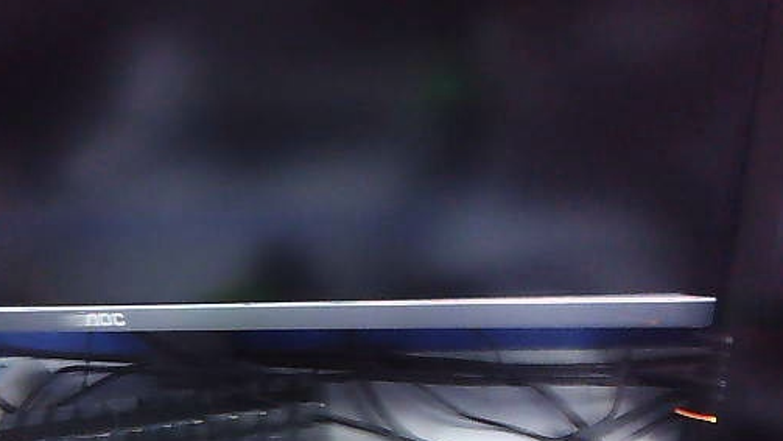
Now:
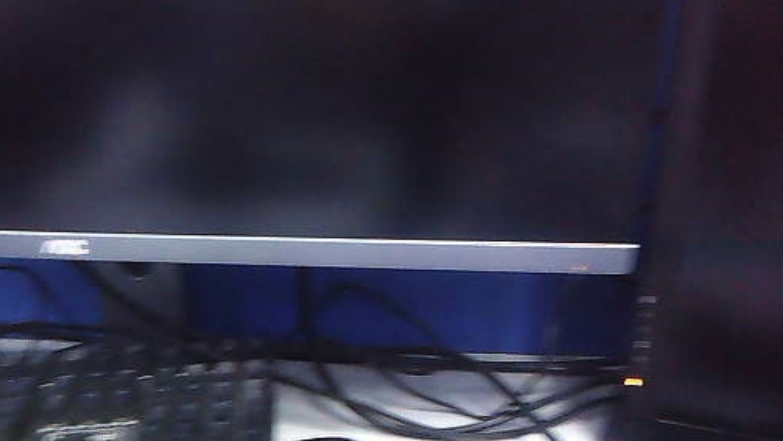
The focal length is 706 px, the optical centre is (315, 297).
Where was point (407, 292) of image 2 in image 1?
hidden
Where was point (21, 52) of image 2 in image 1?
[34, 132]
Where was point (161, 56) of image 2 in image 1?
[180, 128]
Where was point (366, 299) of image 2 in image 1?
hidden
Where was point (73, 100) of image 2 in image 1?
[95, 177]
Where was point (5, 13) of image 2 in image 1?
[12, 94]
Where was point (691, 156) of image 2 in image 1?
[775, 203]
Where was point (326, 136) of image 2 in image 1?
[363, 198]
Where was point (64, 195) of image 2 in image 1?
[97, 268]
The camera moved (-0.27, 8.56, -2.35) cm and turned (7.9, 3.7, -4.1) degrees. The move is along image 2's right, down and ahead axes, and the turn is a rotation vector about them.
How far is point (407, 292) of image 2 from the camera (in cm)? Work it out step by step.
Same point in image 1: hidden, so can't triangulate
Depth ≈ 55.2 cm
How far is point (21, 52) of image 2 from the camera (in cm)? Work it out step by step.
Same point in image 1: (34, 132)
Lens distortion: small
Without the rotation = (34, 132) rotated by (-7.9, -3.7, 4.1) degrees = (-3, 208)
Shift in y = 208 - 52 = 156 px
Pixels from centre = 208 - 297 = -89 px
Depth = (focal length × move down - pixels from centre × move ahead) / shift = (706 × 8.56 - (-89) × (-2.35)) / 156 = (6043.36 - 209.15) / 156 = 5834.21 / 156 = 37.4 cm
